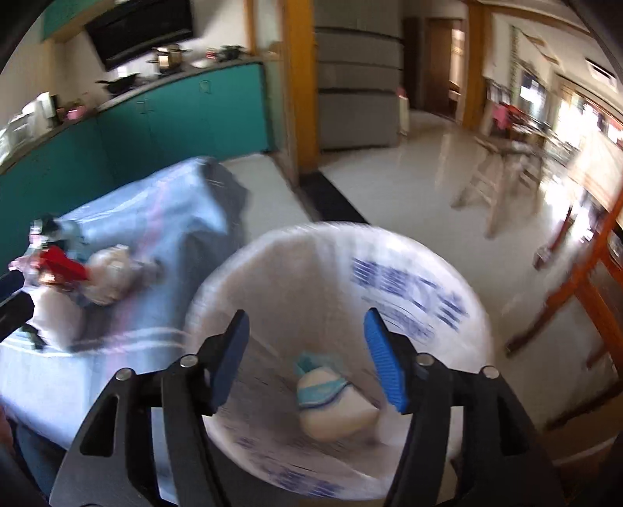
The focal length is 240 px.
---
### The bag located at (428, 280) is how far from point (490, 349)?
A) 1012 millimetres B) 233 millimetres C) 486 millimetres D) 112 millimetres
D

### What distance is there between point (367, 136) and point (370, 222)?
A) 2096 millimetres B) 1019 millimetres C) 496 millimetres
B

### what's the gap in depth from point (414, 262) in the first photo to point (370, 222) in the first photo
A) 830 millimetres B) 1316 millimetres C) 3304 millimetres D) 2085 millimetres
A

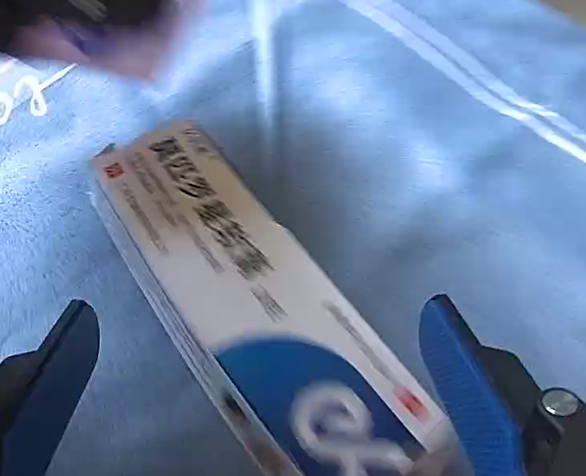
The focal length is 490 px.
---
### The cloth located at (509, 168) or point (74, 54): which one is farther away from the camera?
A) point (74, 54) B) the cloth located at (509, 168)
B

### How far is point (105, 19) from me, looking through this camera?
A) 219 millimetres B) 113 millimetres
B

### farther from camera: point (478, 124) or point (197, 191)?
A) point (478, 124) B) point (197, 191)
A

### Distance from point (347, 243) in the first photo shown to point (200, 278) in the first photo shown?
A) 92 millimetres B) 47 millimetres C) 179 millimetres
C

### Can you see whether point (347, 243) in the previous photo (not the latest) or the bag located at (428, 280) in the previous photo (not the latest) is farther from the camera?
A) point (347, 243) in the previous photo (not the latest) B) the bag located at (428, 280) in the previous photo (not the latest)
A

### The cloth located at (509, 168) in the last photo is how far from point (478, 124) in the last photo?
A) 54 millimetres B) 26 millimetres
B

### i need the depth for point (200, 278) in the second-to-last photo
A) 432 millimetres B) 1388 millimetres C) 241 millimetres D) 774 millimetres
C

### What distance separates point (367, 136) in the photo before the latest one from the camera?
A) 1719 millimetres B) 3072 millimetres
A

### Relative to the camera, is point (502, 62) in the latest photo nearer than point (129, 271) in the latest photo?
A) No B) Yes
A

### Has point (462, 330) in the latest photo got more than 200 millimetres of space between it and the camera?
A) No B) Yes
A

